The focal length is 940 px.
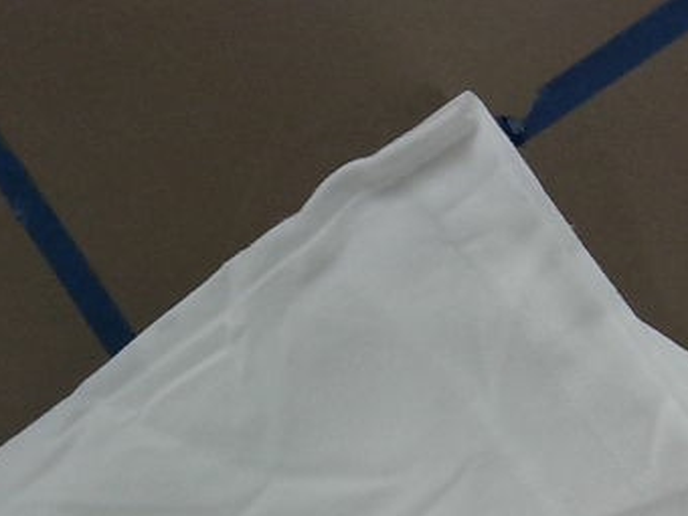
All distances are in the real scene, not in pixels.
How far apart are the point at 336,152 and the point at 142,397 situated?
3.41 inches

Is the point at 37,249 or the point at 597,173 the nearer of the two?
the point at 597,173

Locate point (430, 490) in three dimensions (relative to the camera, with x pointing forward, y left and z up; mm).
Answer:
(249, -23, -61)

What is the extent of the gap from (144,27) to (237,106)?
1.41 inches

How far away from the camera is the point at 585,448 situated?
9.54 inches

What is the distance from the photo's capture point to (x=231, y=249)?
0.847ft

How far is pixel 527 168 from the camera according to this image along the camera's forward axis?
0.24 metres

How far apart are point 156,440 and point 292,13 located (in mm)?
124

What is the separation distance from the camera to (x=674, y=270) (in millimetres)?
241

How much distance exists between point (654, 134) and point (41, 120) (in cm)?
17.0

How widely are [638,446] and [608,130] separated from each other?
0.08m

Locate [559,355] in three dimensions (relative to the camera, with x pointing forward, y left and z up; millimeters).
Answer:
(243, -56, -25)

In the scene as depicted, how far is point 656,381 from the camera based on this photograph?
9.42 inches

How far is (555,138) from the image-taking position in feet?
0.80

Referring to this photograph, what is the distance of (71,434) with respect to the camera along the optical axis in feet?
0.87

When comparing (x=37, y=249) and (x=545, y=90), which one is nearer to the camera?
(x=545, y=90)

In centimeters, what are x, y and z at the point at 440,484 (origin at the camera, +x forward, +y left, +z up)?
(24.9, -2.5, -6.0)

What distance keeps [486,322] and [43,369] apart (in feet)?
0.41

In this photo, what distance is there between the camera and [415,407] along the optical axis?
0.816 feet

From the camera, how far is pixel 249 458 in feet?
0.84

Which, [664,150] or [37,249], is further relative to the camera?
[37,249]
